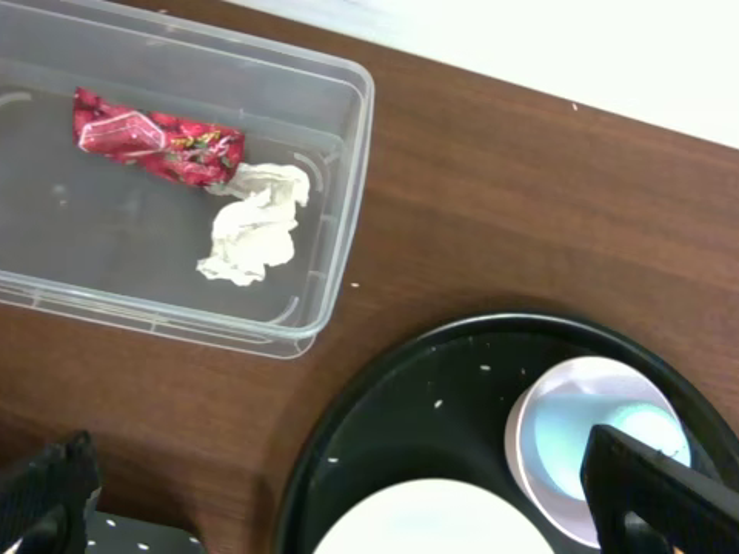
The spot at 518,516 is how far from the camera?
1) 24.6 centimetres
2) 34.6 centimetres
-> 2) 34.6 centimetres
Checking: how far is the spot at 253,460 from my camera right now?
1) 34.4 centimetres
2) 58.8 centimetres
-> 1) 34.4 centimetres
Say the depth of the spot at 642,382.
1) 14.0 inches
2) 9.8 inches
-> 1) 14.0 inches
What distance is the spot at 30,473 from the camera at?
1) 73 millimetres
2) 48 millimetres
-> 1) 73 millimetres
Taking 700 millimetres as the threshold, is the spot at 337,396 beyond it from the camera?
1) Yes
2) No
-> 2) No
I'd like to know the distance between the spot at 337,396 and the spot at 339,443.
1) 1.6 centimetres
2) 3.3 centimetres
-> 2) 3.3 centimetres
